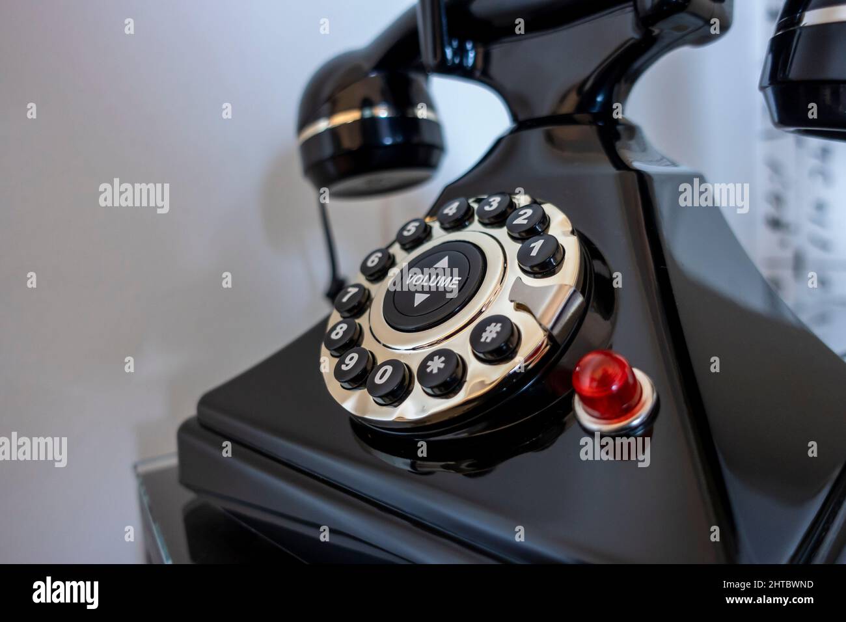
Verify: width of the chrome bezel around red light at pixel [622, 421] > 0.34 inches?
Options: Yes | No
-> Yes
Verify: width of the number button at pixel [440, 372] > 1 inch?
Options: Yes | No
-> No
Verify: width of the telephone receiver earpiece at pixel [371, 118] > 1.5 inches?
Options: Yes | No
-> Yes
Verify: width of the red indicator light at pixel [606, 385] > 1 inch?
Options: Yes | No
-> No
Estimate, in the real 3D scene, the distance from the chrome bezel around red light at pixel [622, 421] to the telephone receiver earpiece at pixel [371, 118].
Options: 12.0 inches | 5.2 inches | 7.9 inches
-> 7.9 inches
Which is more close to camera, the chrome bezel around red light at pixel [622, 421] or the telephone receiver earpiece at pixel [371, 118]?
Options: the telephone receiver earpiece | the chrome bezel around red light
-> the chrome bezel around red light
